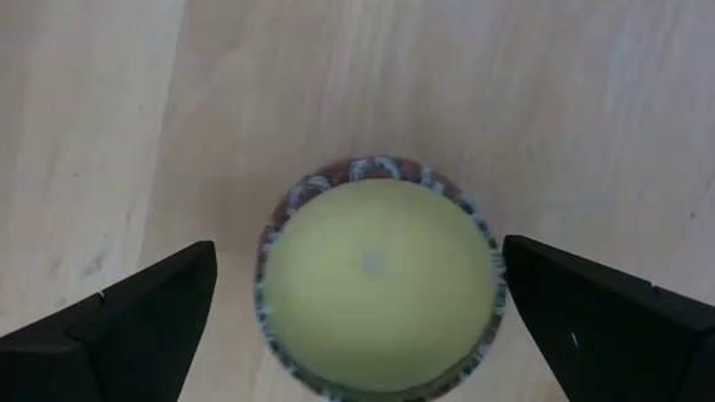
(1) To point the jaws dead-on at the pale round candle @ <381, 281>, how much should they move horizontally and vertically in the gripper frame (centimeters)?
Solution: 0.5 cm to the right, then 0.2 cm down
